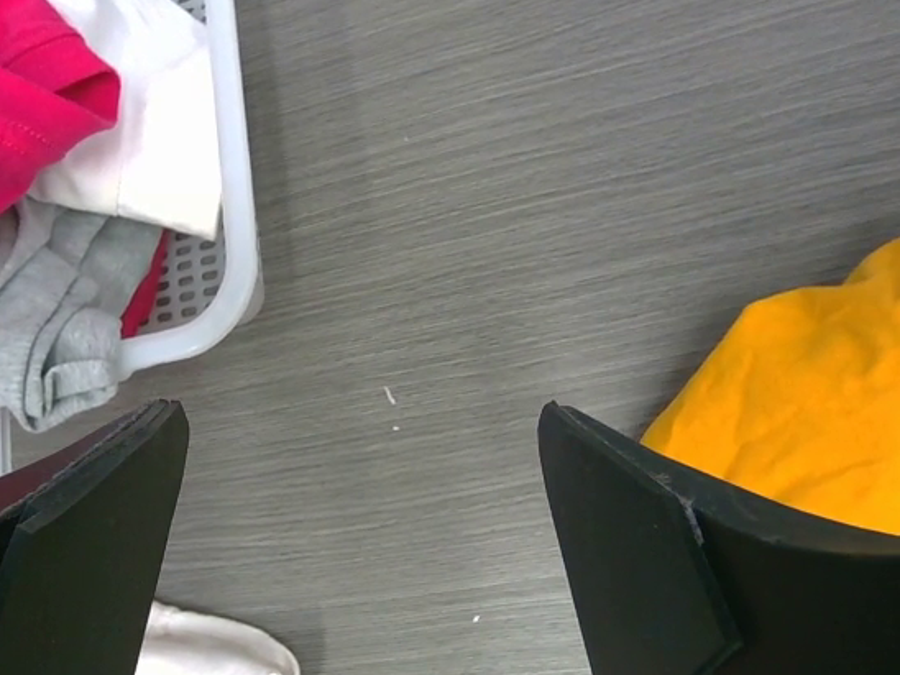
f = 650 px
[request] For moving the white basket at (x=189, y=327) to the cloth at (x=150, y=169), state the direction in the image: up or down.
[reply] Up
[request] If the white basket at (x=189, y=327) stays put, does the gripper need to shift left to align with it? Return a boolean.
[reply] True
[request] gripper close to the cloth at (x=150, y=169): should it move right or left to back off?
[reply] Right
